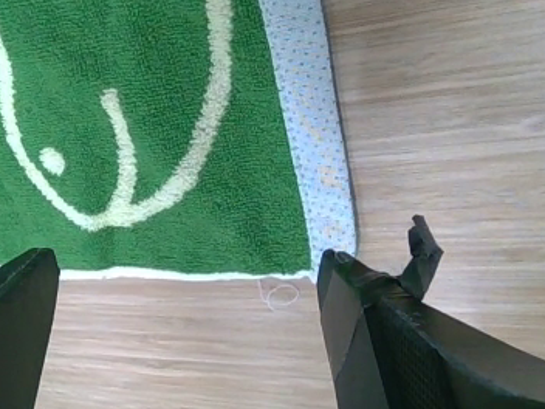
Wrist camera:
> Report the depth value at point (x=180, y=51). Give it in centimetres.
18.8 centimetres
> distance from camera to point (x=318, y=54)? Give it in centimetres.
17.7 centimetres
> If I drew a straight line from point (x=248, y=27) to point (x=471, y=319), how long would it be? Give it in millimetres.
128 millimetres
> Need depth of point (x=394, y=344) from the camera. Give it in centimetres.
10.1 centimetres
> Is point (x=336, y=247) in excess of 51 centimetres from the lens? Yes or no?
no
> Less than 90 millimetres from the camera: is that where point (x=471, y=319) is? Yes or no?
no
